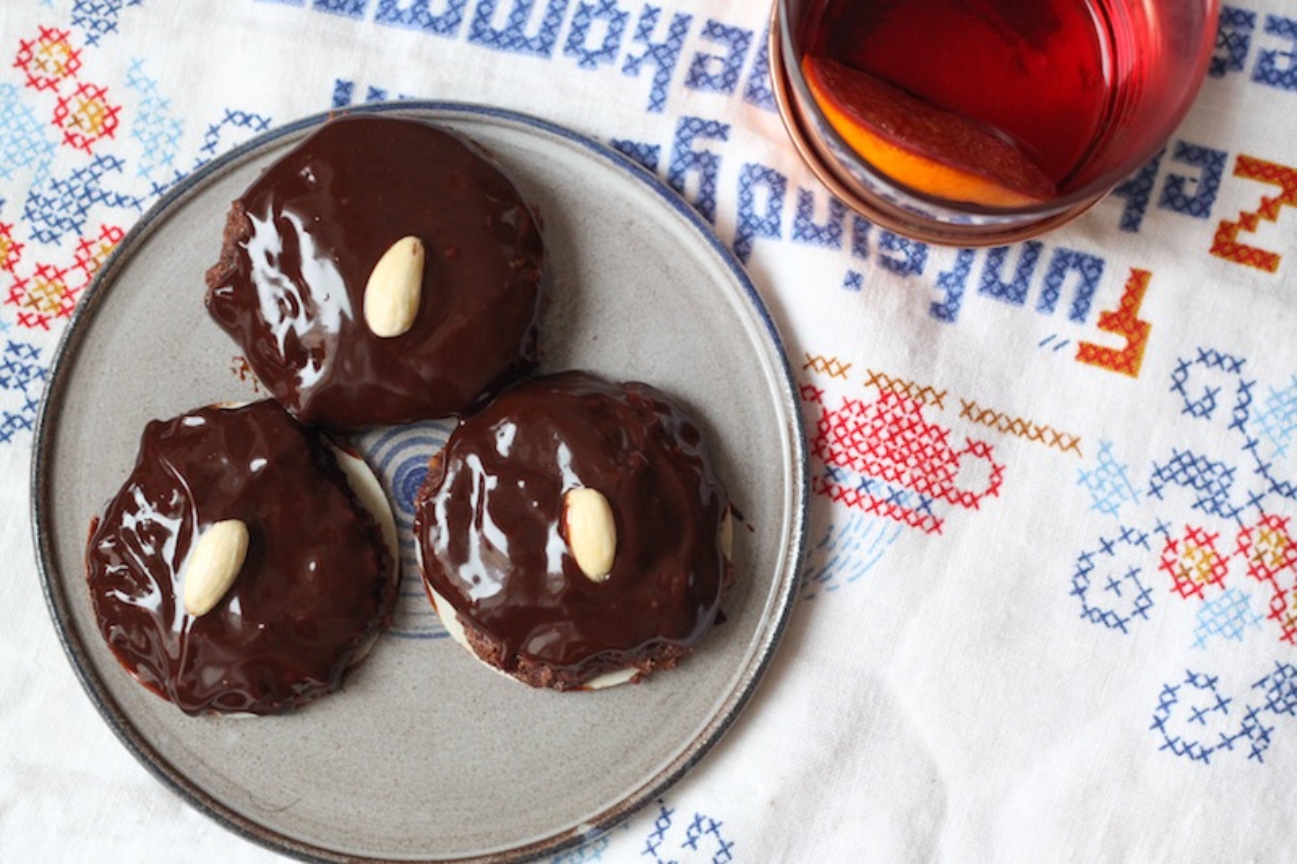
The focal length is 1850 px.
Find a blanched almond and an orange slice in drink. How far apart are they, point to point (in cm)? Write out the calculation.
Blanched almond: at (394, 289), depth ~ 38.7 cm
Orange slice in drink: at (924, 141), depth ~ 37.7 cm
Gap in the image plane ~ 11.3 cm
Depth gap = 38.7 - 37.7 = 1.0 cm
Distance = sqrt(gap in the image plane**2 + depth gap**2) = sqrt(11.3**2 + 1.0**2) = 11.3 cm
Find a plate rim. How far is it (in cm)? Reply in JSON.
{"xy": [62, 598], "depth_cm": 40.7}
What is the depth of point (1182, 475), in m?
0.421
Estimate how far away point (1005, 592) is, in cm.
42.0
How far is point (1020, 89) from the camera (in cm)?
39.2
